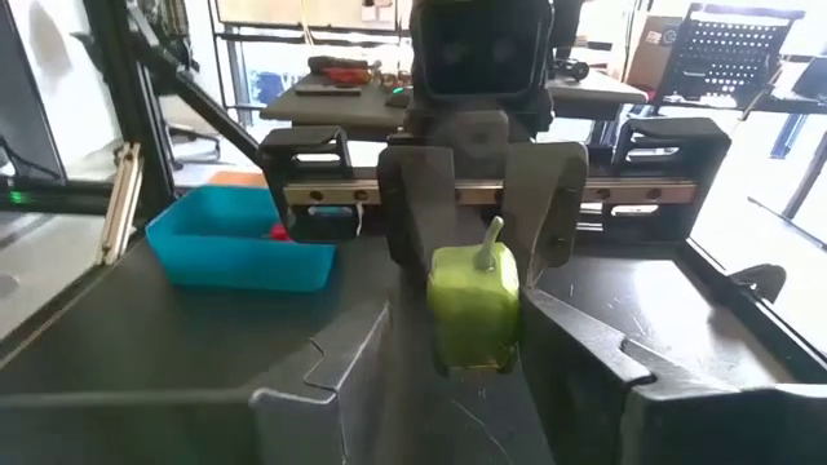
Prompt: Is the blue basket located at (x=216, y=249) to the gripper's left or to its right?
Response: Left

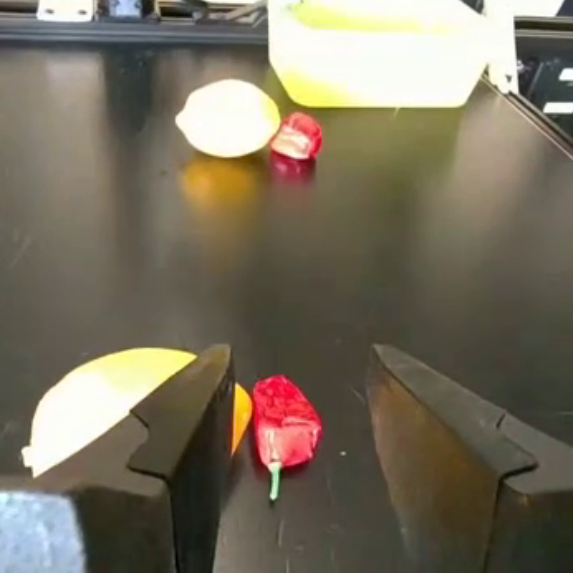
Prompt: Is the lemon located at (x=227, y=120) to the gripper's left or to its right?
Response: Left

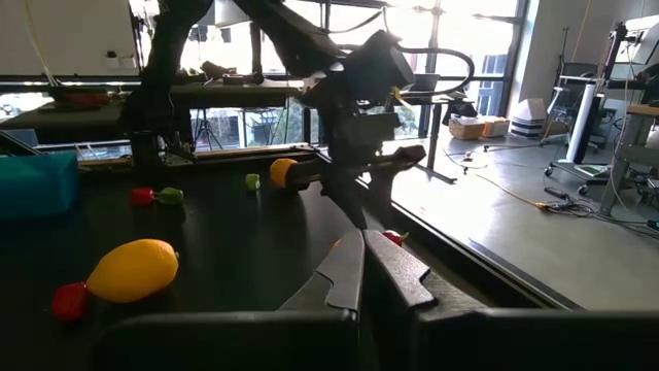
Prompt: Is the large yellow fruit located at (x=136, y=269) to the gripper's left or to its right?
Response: Left

